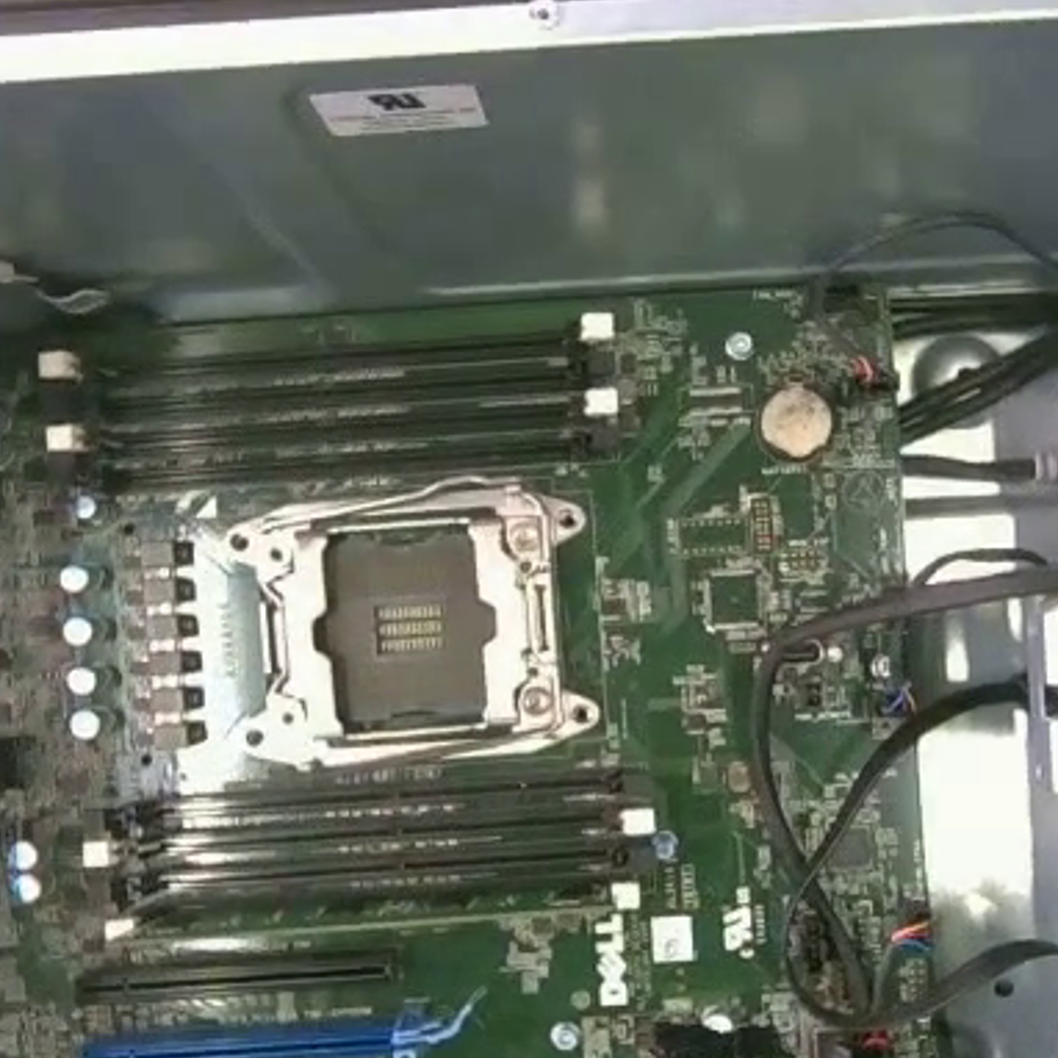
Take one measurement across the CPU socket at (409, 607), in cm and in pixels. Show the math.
Real size ≈ 7.5 cm
Opposite edges: (403, 495), (418, 757)
Size in the image = √((418 - 403)² + (757 - 495)²) = 262 px
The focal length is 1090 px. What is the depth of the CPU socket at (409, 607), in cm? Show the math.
Depth = focal length × real size / size in the image = 1090 × 7.5 / 262 = 31.2 cm
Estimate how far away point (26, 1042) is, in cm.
31.4
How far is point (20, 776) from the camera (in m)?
0.312
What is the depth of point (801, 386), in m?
0.310
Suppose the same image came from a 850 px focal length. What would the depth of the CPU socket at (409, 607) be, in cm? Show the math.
Depth = focal length × real size / size in the image = 850 × 7.5 / 262 = 24.3 cm
